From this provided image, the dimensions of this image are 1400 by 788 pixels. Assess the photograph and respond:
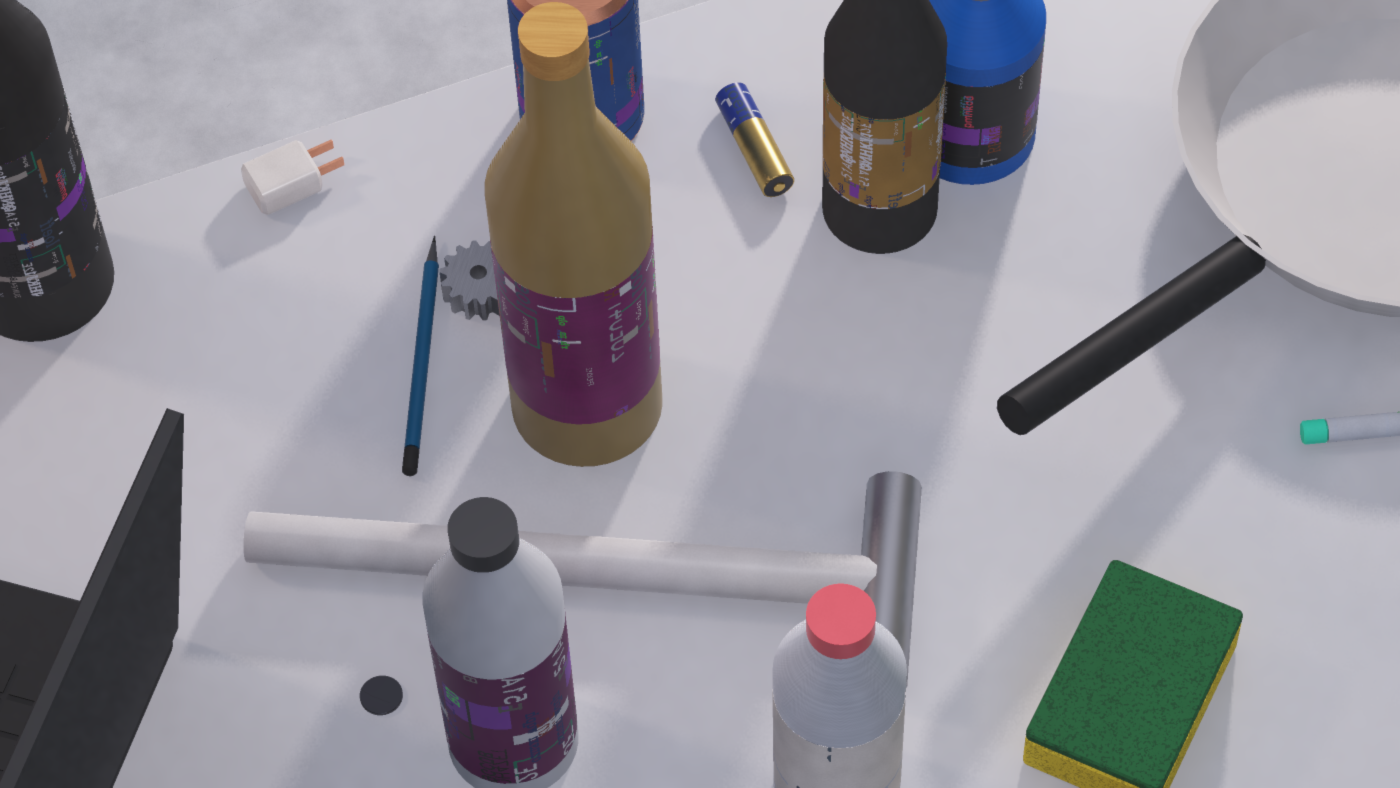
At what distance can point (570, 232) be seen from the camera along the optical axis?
1.613m

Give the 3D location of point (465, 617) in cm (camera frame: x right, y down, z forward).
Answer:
(-10.2, 9.7, 155.4)

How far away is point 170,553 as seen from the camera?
64.05 inches

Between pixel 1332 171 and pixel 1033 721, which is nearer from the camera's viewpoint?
pixel 1033 721

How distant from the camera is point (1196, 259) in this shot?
6.020 feet

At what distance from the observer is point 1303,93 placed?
188.5cm

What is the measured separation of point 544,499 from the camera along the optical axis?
176.7cm

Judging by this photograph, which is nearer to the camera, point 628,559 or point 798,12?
point 628,559

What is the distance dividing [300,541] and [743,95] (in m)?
0.346

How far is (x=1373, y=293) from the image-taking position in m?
1.816

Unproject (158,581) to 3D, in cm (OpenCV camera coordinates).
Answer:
(-24.5, 8.5, 162.0)

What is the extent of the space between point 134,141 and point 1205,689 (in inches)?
58.32

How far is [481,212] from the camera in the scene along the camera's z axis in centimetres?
186.1

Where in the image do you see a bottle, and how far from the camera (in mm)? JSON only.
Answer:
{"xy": [573, 259], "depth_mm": 1624}

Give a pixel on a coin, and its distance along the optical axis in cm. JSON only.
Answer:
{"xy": [381, 695], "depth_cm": 170.8}

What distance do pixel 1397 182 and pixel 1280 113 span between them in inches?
2.85

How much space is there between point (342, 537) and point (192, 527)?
0.085 m

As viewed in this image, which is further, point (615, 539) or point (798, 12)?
point (798, 12)

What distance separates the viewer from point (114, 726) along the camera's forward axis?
1634mm
